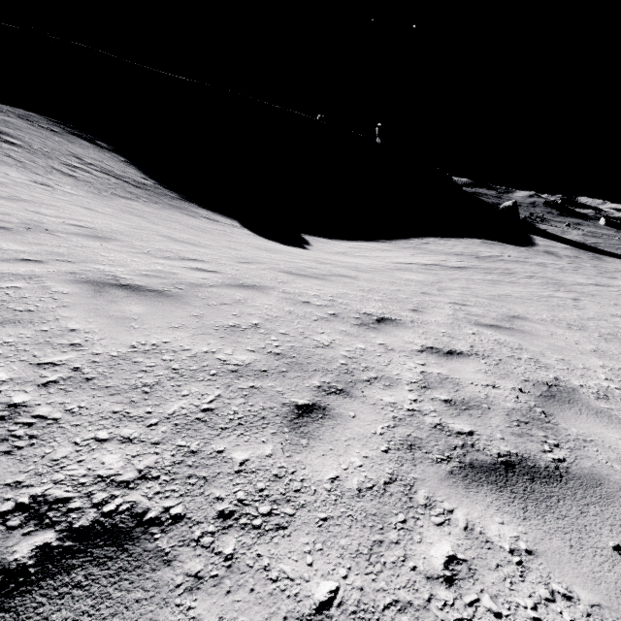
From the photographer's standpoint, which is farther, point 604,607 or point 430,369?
point 430,369

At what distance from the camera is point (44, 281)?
331 cm

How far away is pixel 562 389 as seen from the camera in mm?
3365

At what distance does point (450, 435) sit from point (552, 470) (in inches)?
25.2

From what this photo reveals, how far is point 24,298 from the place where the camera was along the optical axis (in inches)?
113

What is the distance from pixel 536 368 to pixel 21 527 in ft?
15.5

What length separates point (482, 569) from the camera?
1.34 metres

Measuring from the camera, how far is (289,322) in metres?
3.75

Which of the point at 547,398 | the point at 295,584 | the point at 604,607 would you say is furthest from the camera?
the point at 547,398

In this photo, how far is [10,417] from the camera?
1.61 m

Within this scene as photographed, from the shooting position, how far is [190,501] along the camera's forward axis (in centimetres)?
140

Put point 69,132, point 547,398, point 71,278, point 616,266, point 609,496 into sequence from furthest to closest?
point 616,266 > point 69,132 > point 71,278 > point 547,398 > point 609,496

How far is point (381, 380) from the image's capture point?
285cm

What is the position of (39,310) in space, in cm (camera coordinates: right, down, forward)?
(-237, 0, 271)

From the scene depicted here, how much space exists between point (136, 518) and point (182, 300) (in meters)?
2.71

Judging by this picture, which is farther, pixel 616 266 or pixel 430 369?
pixel 616 266

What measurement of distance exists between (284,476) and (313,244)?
22544 mm

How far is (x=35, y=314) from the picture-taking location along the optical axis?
2.63 meters

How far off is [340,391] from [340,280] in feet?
17.2

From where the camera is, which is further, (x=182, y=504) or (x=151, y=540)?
(x=182, y=504)

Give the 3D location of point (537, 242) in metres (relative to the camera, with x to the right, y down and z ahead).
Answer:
(35.53, -10.73, 48.69)

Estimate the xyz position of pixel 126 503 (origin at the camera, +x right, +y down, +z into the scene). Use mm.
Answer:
(-788, 826, 1331)

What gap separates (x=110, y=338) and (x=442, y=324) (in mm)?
4595
